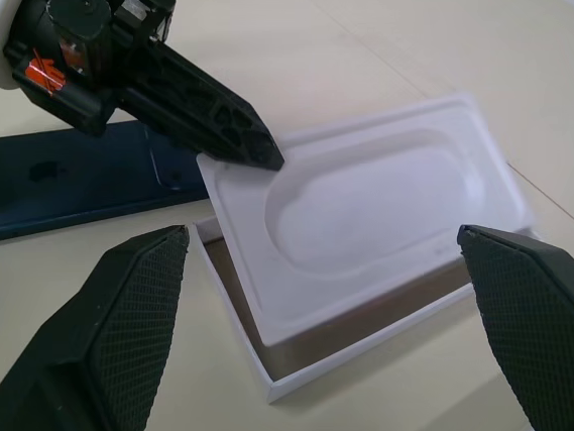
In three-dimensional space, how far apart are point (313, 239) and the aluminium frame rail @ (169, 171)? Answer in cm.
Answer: No aluminium frame rail visible.
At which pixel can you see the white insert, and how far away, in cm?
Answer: (375, 207), 18.9 cm
